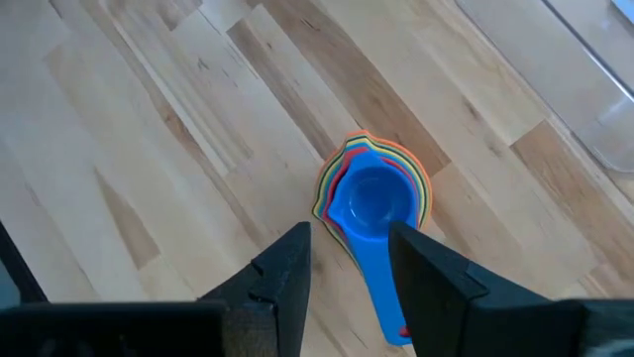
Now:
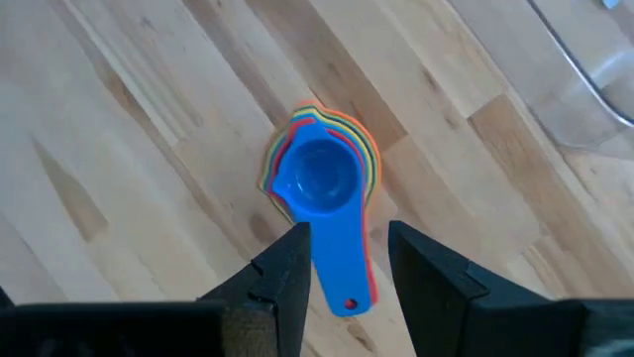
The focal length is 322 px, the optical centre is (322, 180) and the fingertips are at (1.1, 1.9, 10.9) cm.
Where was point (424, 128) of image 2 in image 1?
[468, 156]
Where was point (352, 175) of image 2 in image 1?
[405, 201]
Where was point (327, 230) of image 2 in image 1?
[380, 256]
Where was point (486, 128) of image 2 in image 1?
[530, 154]
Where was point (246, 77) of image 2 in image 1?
[294, 112]
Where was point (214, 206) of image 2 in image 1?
[261, 233]
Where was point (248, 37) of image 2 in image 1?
[296, 75]
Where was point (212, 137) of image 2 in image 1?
[261, 168]
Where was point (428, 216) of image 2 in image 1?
[476, 244]
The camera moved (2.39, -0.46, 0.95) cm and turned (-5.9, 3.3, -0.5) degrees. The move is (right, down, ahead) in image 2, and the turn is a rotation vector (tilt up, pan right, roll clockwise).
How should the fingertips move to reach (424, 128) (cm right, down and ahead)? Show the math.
Same point in image 1: (468, 156)
Lens distortion: small
Corrected for the turn = (468, 156) rotated by (5.9, -3.3, 0.5) degrees = (448, 124)
Disparity in x = 448 - 424 = 24 px
Pixels from centre = 448 - 322 = 126 px
Depth = (focal length * move right - pixels from centre * move ahead) / disparity = (322 * 2.39 - 126 * 0.95) / 24 = (769.58 - 119.7) / 24 = 649.88 / 24 = 27.1 cm
Right of the camera = (x - centre x) * depth / focal length = (424 - 322) * 27.1 / 322 = 8.6 cm
Down from the camera = (y - centre y) * depth / focal length = (128 - 180) * 27.1 / 322 = -4.4 cm
Offset = (right, down, depth) - fingertips = (8.6, -4.4, 27.1) - (1.1, 1.9, 10.9) = (7.5, -6.3, 16.2) cm
Would closing now pinch that exact spot? no
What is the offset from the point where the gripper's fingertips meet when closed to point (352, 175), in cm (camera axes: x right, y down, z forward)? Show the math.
Same point in image 1: (405, 201)
Lens distortion: small
Corrected for the turn = (405, 201) rotated by (5.9, -3.3, 0.5) degrees = (385, 168)
Disparity in x = 385 - 352 = 33 px
Pixels from centre = 385 - 322 = 63 px
Depth = (focal length * move right - pixels from centre * move ahead) / disparity = (322 * 2.39 - 63 * 0.95) / 33 = (769.58 - 59.85) / 33 = 709.73 / 33 = 21.5 cm
Right of the camera = (x - centre x) * depth / focal length = (352 - 322) * 21.5 / 322 = 2.0 cm
Down from the camera = (y - centre y) * depth / focal length = (175 - 180) * 21.5 / 322 = -0.3 cm
Offset = (right, down, depth) - fingertips = (2.0, -0.3, 21.5) - (1.1, 1.9, 10.9) = (0.9, -2.2, 10.6) cm
Would closing now pinch that exact spot? no
